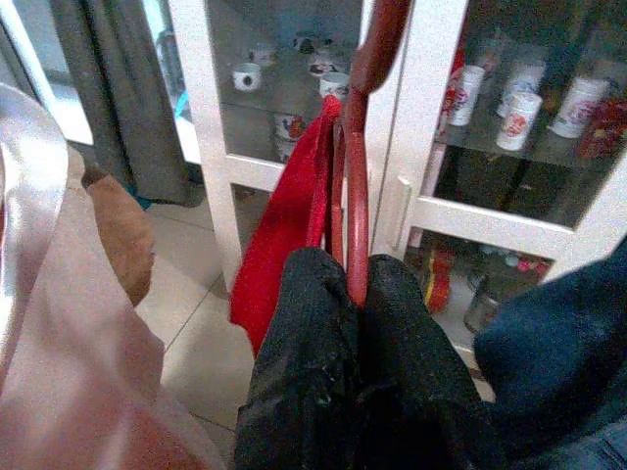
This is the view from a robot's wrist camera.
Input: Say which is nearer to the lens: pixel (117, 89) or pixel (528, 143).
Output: Pixel (528, 143).
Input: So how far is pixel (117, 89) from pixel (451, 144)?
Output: ~0.854 metres.
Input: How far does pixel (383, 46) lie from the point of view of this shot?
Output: ~0.074 metres.
